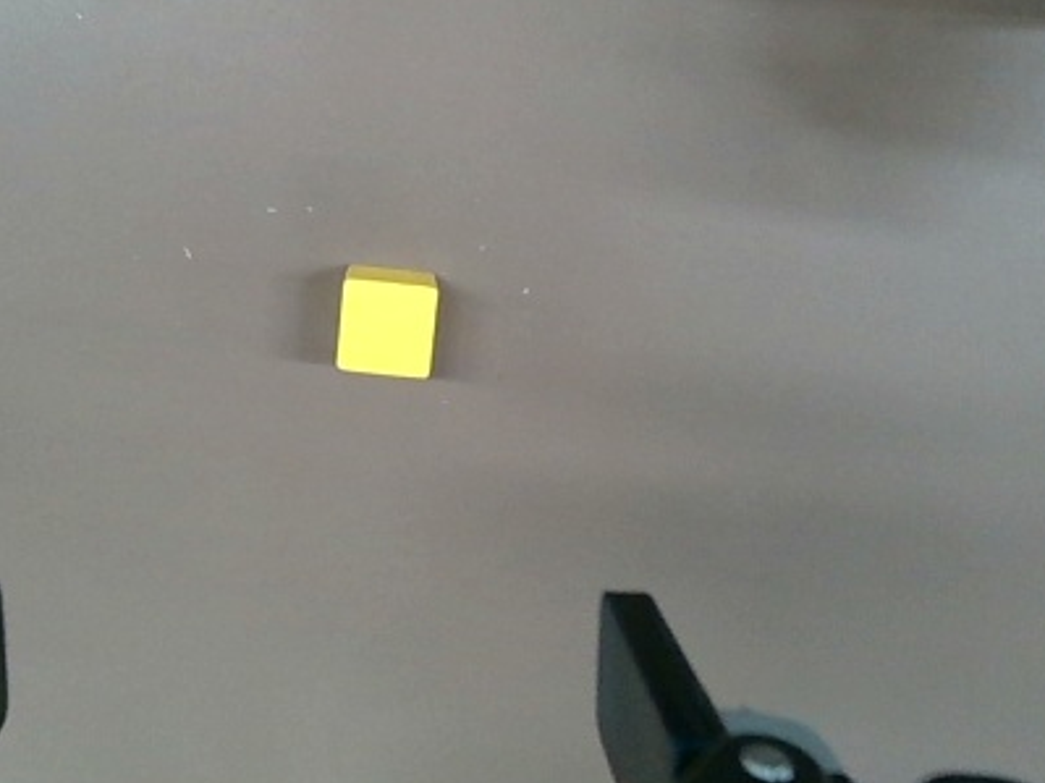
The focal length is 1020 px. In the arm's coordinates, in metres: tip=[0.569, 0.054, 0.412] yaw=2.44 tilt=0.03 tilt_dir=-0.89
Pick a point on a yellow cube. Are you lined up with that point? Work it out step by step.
Yellow cube: at (386, 333)
Spot straight below the gripper: (368, 282)
Error right in the image ≈ 0.009 m
Error up in the image ≈ -0.028 m
Image right, in the arm's axes = (cos(yaw), sin(yaw)) = (cos(2.44), sin(2.44)) = (-0.764, 0.645)
Image up, in the arm's axes = (-sin(yaw), cos(yaw)) = (-0.645, -0.764)
Move = error right * image right + error up * image up = 0.009 * (-0.764, 0.645) + (-0.028) * (-0.645, -0.764) = (0.011, 0.027) m
Goal = tip + move = (0.569, 0.054) + (0.011, 0.027) = (0.580, 0.081) m
Distance to move = sqrt(0.011^2 + 0.027^2) = 0.029 m
Lined up (within 0.02 m)? 0.029 >= 0.02, so no
